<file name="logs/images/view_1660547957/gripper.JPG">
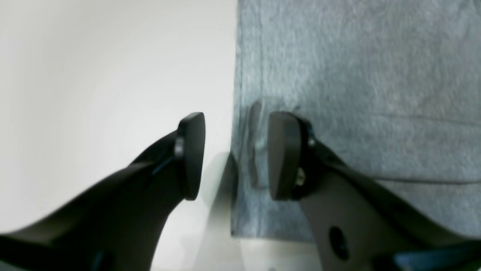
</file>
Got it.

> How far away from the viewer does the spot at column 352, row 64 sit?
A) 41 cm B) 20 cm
B) 20 cm
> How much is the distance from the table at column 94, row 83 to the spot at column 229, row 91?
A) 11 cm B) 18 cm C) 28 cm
A) 11 cm
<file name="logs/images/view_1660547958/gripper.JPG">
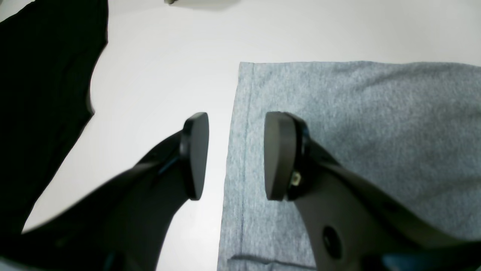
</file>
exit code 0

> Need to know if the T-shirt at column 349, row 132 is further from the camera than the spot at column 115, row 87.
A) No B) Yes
A) No
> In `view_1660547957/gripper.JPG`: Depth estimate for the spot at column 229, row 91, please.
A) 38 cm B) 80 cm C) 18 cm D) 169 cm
C) 18 cm
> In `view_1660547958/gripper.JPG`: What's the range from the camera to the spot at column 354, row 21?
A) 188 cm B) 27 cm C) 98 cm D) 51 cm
B) 27 cm
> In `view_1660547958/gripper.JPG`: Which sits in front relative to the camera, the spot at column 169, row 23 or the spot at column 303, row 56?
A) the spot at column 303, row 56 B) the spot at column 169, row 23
A) the spot at column 303, row 56
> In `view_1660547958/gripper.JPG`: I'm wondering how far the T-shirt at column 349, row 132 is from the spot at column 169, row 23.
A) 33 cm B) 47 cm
A) 33 cm
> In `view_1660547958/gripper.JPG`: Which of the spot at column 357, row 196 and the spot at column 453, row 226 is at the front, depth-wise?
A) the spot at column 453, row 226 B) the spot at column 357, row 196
B) the spot at column 357, row 196
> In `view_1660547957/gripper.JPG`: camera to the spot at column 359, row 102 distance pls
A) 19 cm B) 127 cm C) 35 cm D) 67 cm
A) 19 cm
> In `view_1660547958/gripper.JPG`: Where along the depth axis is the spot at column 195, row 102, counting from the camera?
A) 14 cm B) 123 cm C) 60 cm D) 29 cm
D) 29 cm
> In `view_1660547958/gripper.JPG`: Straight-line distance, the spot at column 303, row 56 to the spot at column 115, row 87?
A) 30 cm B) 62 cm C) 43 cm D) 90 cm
A) 30 cm
